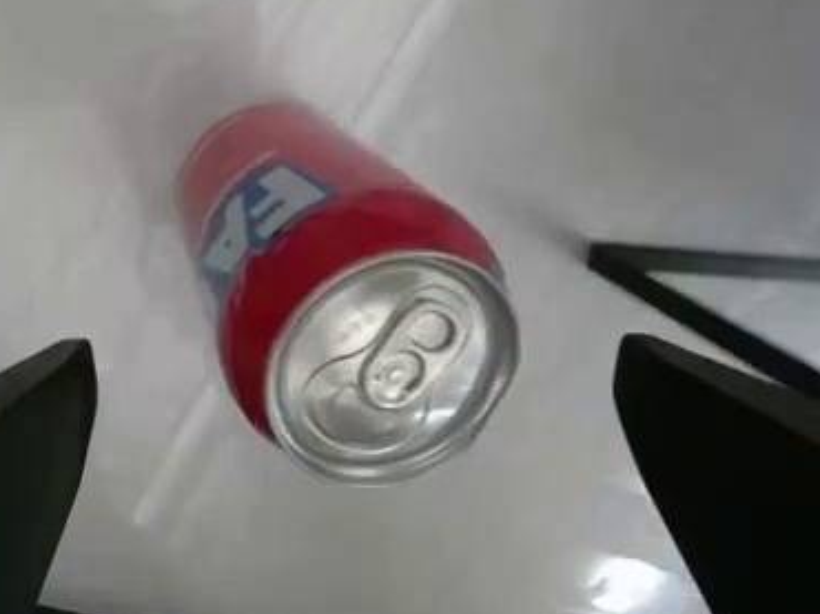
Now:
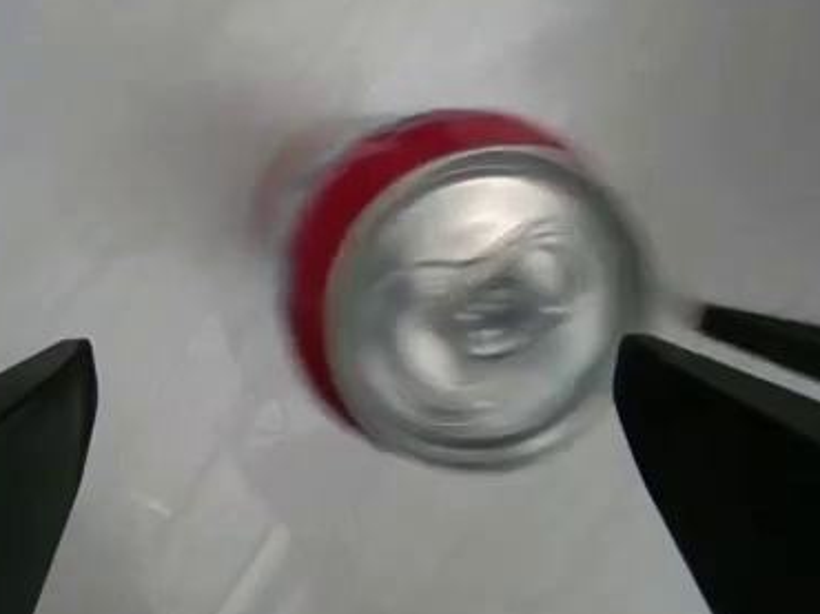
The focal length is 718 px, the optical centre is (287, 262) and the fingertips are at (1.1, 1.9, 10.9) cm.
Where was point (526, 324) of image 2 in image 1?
[421, 374]
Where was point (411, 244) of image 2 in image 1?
[317, 349]
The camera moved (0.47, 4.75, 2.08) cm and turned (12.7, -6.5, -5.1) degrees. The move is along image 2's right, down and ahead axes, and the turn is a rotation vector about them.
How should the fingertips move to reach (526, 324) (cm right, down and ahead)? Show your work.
Same point in image 1: (421, 374)
Lens distortion: small
Corrected for the turn = (421, 374) rotated by (-12.7, 6.5, 5.1) degrees = (500, 568)
Parallax in y = 568 − 324 = 244 px
Pixels from centre = 568 − 262 = 306 px
Depth = (focal length × move down − pixels from centre × move ahead) ÷ parallax = (718 × 4.75 − 306 × 2.08) ÷ 244 = (3410.5 − 636.48) ÷ 244 = 2774.02 ÷ 244 = 11.4 cm
Right of the camera = (x − centre x) × depth ÷ focal length = (526 − 287) × 11.4 ÷ 718 = 3.8 cm
Down from the camera = (y − centre y) × depth ÷ focal length = (324 − 262) × 11.4 ÷ 718 = 1.0 cm
Offset = (right, down, depth) − fingertips = (3.8, 1.0, 11.4) − (1.1, 1.9, 10.9) = (2.7, -0.9, 0.5) cm
Between the fingers? maybe
